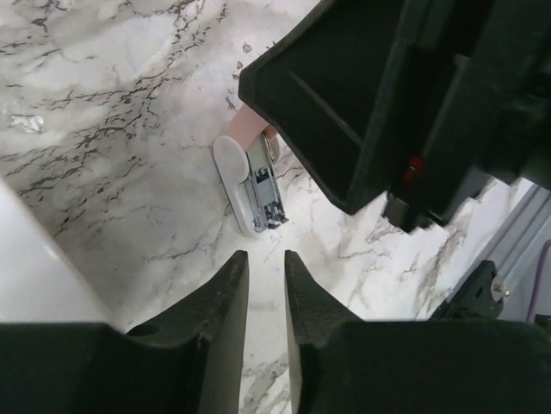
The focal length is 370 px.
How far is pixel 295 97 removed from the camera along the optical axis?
0.135 meters

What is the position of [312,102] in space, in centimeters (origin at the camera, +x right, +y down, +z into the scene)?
(1.3, -3.6, 12.9)

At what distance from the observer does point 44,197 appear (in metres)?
0.162

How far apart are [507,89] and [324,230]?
0.643 feet

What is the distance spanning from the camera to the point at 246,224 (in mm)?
212

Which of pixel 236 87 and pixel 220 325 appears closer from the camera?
pixel 220 325

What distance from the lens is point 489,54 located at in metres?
0.069

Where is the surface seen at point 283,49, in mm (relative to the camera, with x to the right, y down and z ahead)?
(3, -54, 129)

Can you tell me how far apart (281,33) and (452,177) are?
183 millimetres

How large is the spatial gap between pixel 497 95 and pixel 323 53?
0.200 feet

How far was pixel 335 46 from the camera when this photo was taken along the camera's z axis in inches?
4.48

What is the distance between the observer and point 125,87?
0.180 metres

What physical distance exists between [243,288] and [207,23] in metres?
0.154

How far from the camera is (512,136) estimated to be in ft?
0.263

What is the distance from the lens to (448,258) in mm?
364

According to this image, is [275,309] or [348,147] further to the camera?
[275,309]

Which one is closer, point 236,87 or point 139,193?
point 139,193

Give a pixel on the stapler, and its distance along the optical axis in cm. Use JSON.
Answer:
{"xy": [256, 185], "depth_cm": 19.9}
